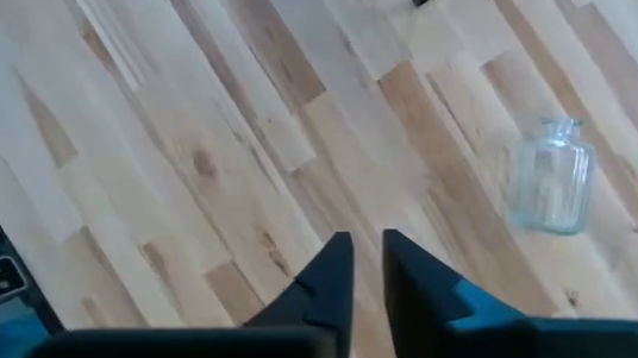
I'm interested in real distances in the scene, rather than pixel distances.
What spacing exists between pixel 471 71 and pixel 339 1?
0.147 meters

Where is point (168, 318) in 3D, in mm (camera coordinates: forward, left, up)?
(434, 168, -156)

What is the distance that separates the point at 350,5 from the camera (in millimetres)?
382

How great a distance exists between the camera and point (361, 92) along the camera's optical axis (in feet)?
1.267

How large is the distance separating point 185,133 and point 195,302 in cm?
18.5

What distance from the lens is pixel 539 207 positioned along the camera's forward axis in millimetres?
367

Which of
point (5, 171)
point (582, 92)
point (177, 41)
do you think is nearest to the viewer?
point (582, 92)

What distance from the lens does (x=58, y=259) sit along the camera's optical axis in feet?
1.476

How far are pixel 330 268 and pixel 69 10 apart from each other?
488 millimetres

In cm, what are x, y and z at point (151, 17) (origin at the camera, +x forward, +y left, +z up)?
(41.4, 17.7, 17.2)

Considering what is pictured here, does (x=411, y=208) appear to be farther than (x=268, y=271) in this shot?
No

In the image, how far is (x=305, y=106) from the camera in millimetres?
395

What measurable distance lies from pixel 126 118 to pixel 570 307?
0.498 m

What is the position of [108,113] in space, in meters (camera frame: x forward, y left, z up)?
(0.429, 0.230, 0.072)

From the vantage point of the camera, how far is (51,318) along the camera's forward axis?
0.456m

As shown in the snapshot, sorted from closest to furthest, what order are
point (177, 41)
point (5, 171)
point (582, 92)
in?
point (582, 92), point (177, 41), point (5, 171)

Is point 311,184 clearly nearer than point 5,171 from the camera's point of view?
Yes

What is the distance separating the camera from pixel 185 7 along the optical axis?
408 millimetres

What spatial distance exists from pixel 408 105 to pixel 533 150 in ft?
0.417

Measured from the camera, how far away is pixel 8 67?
0.443 metres

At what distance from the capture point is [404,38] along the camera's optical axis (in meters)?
0.376

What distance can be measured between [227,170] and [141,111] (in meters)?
0.116

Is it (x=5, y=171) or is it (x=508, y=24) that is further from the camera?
(x=5, y=171)
